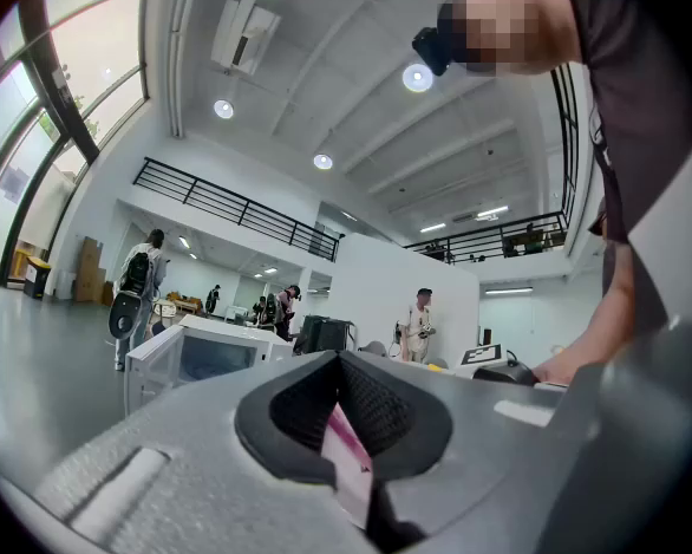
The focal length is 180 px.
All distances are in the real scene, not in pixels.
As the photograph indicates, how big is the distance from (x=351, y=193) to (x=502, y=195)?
5.300 metres

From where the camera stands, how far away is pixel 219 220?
11.996 ft

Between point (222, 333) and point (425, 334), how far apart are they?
277.3 cm

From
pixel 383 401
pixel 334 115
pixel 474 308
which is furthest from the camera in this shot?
pixel 334 115

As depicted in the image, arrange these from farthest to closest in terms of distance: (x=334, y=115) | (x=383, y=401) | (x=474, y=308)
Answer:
(x=334, y=115)
(x=474, y=308)
(x=383, y=401)

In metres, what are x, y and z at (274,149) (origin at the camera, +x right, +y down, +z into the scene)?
(-2.071, -3.701, 4.254)

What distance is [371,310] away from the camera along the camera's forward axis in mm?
3720

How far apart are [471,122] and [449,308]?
4392mm

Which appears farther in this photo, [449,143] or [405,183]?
[405,183]

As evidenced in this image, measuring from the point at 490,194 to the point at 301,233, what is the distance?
641.0 centimetres

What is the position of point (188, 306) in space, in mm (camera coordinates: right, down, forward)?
(-5296, 1067, 4812)

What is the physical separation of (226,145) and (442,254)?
6.672 metres

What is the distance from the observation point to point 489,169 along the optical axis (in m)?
3.912

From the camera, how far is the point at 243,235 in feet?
13.247

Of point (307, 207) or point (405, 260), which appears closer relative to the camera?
point (405, 260)

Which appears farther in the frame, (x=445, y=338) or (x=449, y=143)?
(x=449, y=143)

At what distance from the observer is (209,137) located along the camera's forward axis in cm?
322.7

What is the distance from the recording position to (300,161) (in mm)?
4726

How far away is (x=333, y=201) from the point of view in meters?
5.375

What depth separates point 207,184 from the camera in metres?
3.411

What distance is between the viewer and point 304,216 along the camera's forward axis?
5.000 m

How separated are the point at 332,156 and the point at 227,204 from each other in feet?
10.802

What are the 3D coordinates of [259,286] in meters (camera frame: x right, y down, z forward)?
(-3.313, 0.385, 6.411)
